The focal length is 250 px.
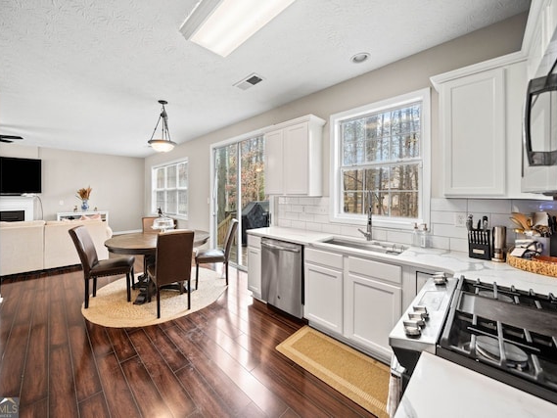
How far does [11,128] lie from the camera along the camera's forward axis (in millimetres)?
4744

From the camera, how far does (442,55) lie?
7.40 ft

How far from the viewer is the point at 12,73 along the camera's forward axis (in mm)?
2657

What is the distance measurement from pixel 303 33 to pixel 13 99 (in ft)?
13.3

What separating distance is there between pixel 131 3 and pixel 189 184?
4.20 m

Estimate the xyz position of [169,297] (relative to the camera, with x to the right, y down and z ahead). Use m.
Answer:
(-1.43, 1.16, 3.26)

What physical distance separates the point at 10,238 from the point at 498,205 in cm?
617

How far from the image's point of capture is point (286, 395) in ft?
5.64

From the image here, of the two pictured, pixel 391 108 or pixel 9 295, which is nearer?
pixel 391 108

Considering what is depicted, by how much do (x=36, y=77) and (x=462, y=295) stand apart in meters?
4.32

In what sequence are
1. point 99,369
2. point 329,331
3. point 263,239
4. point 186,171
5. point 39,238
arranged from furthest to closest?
point 186,171, point 39,238, point 263,239, point 329,331, point 99,369

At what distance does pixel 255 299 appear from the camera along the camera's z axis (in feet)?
10.6

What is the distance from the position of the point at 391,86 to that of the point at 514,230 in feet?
5.39

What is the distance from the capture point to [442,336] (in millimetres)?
786

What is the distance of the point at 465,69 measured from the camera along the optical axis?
184 centimetres

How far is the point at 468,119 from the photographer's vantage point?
6.05ft

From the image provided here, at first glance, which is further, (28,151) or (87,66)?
(28,151)

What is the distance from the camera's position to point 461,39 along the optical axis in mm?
2162

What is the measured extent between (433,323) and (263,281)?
2269 millimetres

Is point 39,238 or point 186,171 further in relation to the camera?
point 186,171

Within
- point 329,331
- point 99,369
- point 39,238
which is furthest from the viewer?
point 39,238

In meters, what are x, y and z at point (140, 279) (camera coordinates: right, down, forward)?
(-1.97, 1.00, 3.51)

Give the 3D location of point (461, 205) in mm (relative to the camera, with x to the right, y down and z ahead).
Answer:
(1520, -32, 2157)
